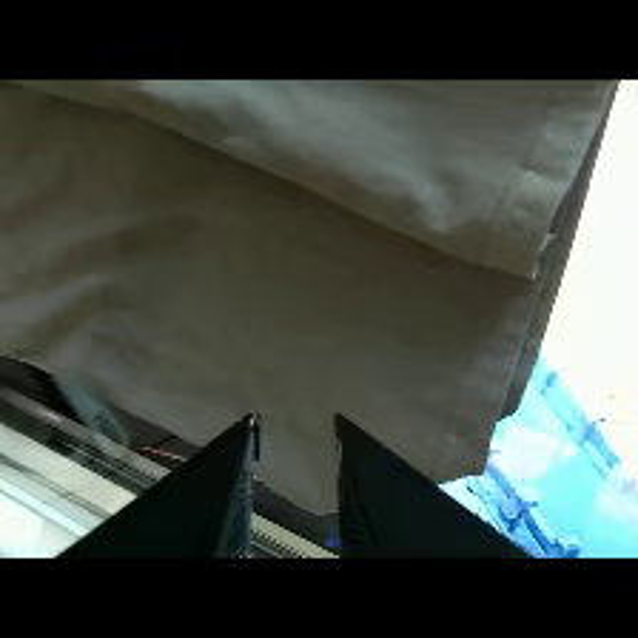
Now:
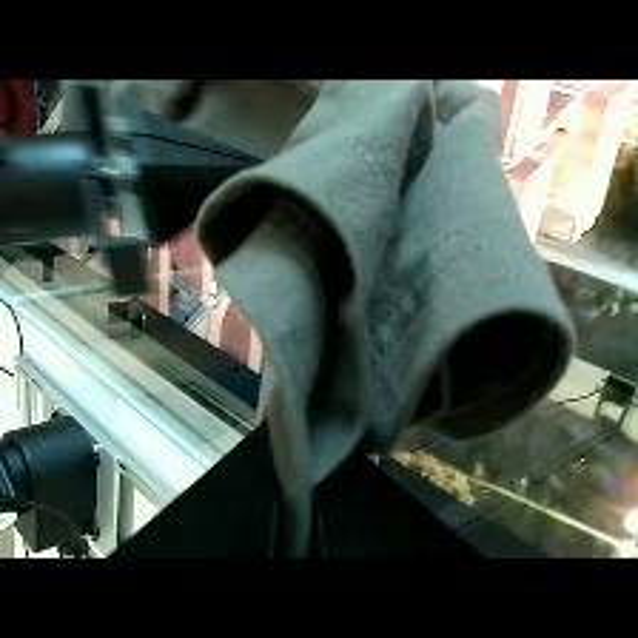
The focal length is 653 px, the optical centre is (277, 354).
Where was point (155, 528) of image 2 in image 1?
on the gripper
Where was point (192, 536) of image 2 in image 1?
on the gripper
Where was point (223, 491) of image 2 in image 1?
on the gripper
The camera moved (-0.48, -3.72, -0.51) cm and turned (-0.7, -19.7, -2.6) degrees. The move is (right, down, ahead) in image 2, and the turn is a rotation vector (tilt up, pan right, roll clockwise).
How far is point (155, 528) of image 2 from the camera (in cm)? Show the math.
Same point in image 1: it moves with the camera, so can't triangulate
Depth by eye ~ 10.8 cm
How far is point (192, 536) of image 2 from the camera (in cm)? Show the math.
Same point in image 1: it moves with the camera, so can't triangulate
Depth by eye ~ 10.4 cm
